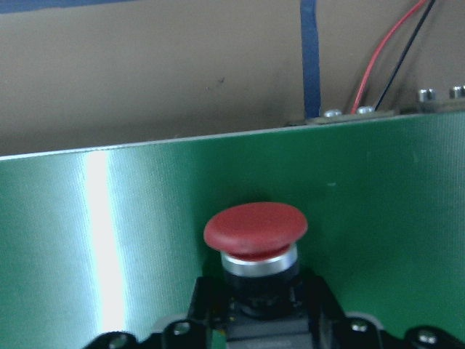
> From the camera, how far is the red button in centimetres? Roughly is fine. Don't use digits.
Thirteen centimetres
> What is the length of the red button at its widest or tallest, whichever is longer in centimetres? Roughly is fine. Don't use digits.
Four centimetres
